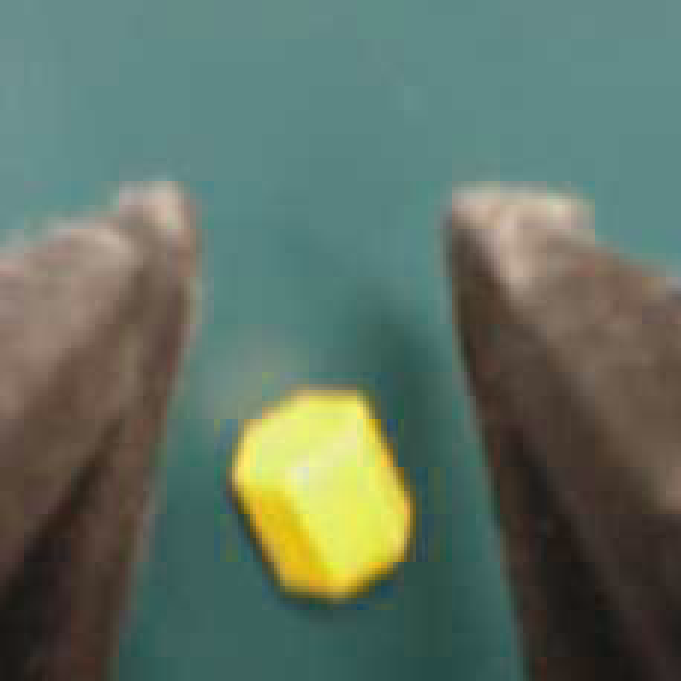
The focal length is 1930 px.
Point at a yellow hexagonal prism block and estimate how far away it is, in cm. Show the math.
Location: (319, 489)
Opposite edges: (281, 402), (365, 586)
Apparent size = sqrt((365 - 281)**2 + (586 - 402)**2) = 202 px
Real size ~ 2.0 cm
Distance = focal length * real size / apparent size = 1930 * 2.0 / 202 = 19.1 cm
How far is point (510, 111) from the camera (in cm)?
20.3
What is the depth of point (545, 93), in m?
0.204
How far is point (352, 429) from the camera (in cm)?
18.6
